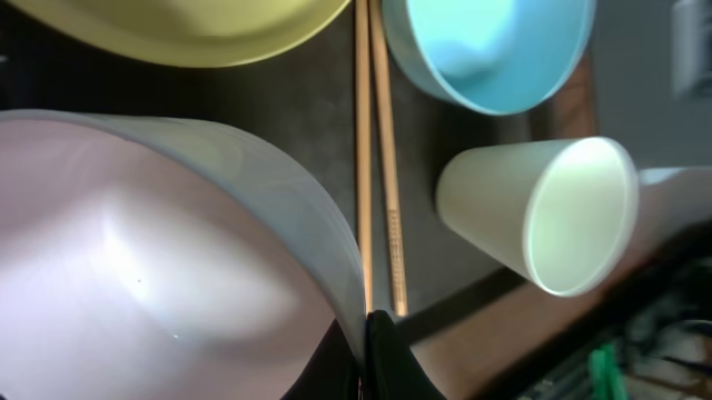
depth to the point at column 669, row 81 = 234 mm
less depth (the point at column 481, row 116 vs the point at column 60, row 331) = The point at column 60, row 331
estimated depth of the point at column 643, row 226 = 341 mm
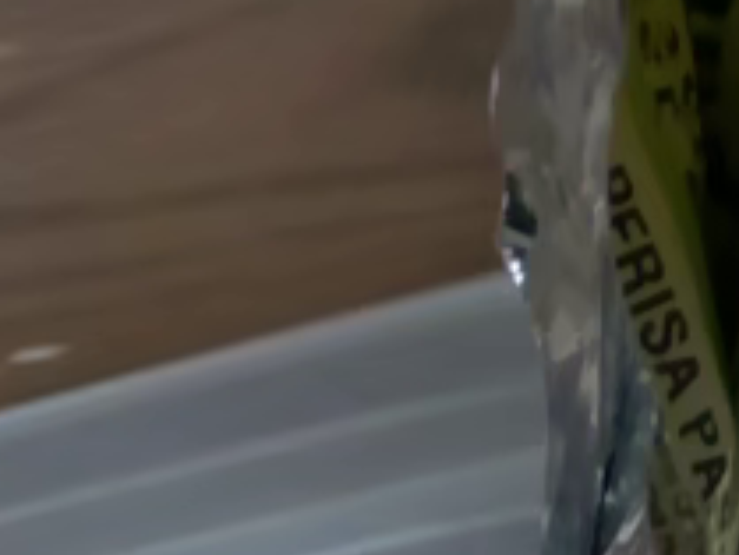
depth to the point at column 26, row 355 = 360 mm
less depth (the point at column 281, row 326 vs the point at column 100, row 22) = The point at column 281, row 326
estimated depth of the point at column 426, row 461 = 291 mm
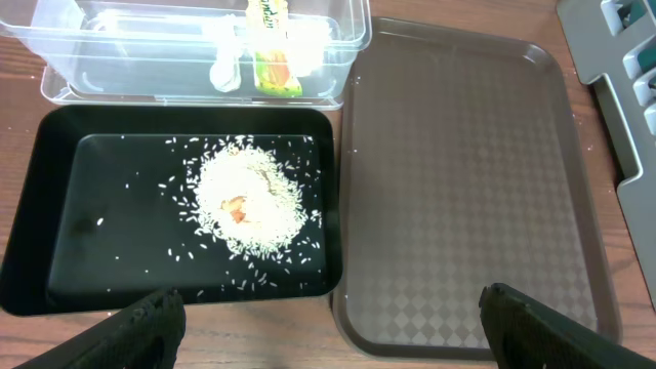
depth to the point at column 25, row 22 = 286 mm
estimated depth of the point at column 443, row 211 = 367 mm
